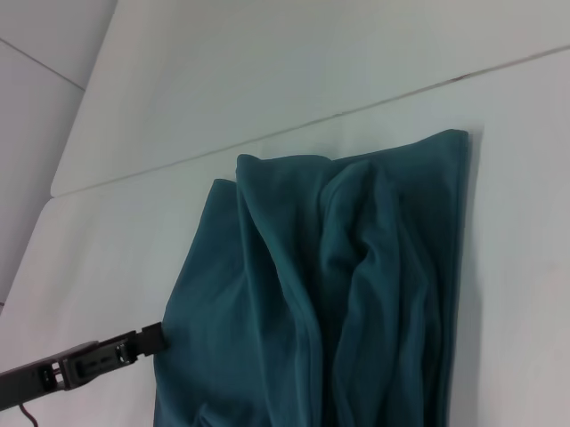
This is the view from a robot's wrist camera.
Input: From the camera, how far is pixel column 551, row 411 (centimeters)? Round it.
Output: It's roughly 27 cm from the lens.
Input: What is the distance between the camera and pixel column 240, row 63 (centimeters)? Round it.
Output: That's 61 cm.
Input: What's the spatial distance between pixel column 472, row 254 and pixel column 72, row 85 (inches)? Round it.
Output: Around 33 in, point to point.
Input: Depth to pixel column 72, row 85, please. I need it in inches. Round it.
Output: 38 in.
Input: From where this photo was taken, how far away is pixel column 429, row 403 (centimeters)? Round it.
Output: 31 cm from the camera.
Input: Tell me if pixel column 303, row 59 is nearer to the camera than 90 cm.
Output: yes
